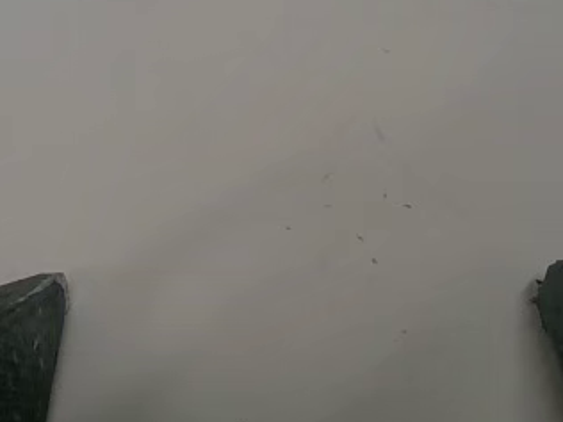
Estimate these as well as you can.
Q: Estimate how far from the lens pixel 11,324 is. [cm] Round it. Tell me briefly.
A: Approximately 8 cm.
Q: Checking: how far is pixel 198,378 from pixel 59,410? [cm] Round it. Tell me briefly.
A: Somewhere around 2 cm.
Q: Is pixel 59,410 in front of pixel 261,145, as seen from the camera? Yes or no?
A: Yes
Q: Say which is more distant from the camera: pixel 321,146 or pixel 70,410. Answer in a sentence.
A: The farther one is pixel 321,146.
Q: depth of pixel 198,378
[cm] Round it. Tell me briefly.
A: 10 cm.
